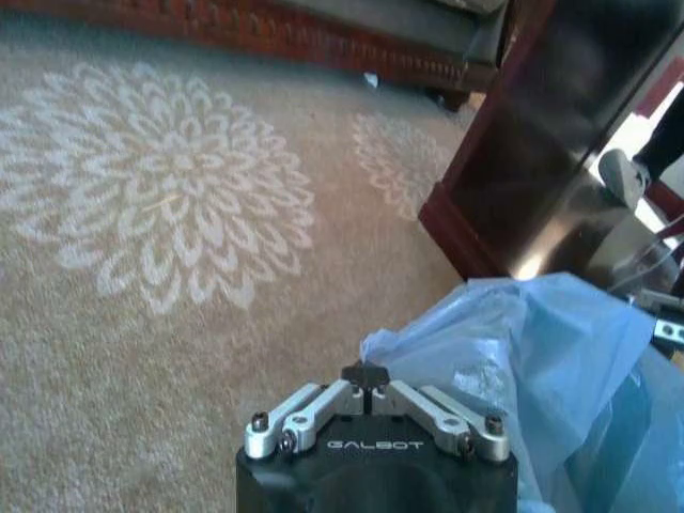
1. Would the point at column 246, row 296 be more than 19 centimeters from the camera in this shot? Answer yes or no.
yes
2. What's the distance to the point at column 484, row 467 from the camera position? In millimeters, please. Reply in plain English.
The range from the camera to the point at column 484, row 467 is 115 millimeters.
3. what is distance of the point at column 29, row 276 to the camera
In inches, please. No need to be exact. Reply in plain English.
In this image, the depth of the point at column 29, row 276 is roughly 14 inches.
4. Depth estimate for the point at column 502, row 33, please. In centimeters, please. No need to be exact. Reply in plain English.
The camera is separated from the point at column 502, row 33 by 119 centimeters.
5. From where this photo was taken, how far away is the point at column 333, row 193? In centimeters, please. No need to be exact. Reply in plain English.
The camera sees the point at column 333, row 193 at a depth of 69 centimeters.
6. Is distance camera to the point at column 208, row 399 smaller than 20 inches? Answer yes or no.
yes
